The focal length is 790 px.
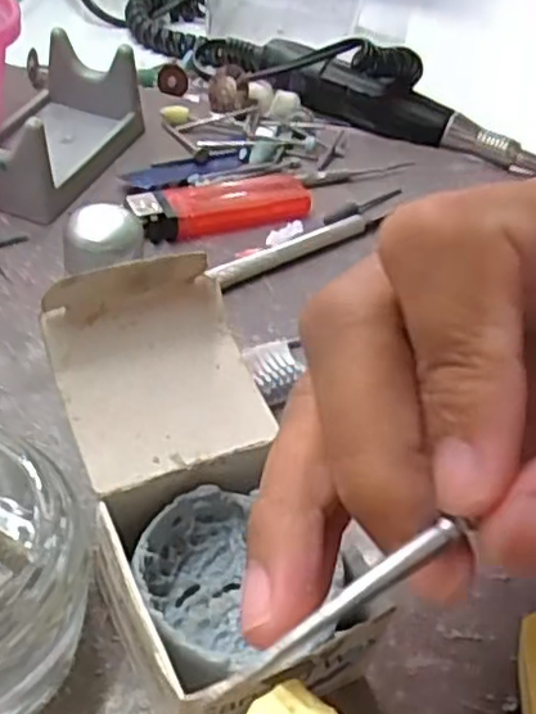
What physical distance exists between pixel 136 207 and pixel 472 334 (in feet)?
0.74

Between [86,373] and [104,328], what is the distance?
13 millimetres

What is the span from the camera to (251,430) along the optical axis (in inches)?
8.30

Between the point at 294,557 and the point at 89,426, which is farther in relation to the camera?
the point at 89,426

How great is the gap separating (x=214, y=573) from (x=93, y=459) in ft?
0.15

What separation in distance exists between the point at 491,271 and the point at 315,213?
23.3cm

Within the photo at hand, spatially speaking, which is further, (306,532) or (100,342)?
(100,342)

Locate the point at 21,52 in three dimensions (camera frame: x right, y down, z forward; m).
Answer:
(-0.160, -0.198, 0.498)

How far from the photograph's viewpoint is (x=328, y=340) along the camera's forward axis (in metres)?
0.14

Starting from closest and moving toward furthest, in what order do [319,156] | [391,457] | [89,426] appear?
[391,457]
[89,426]
[319,156]

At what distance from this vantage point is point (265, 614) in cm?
13.1

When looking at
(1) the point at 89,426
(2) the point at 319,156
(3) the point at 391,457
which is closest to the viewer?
(3) the point at 391,457

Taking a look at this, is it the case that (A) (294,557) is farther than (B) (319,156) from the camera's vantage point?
No

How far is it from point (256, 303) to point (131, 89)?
0.468 ft

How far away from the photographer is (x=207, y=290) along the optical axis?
22.3 cm

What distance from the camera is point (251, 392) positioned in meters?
0.22

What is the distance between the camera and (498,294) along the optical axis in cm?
12.5

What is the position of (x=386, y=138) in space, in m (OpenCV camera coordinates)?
(0.059, -0.111, 0.411)

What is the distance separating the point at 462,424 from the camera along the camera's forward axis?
0.412 feet

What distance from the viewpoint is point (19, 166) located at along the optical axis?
313 mm

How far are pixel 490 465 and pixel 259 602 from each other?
0.143ft

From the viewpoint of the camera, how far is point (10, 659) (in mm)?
173

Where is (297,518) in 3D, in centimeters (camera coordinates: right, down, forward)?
(0.5, 2.8, 14.0)
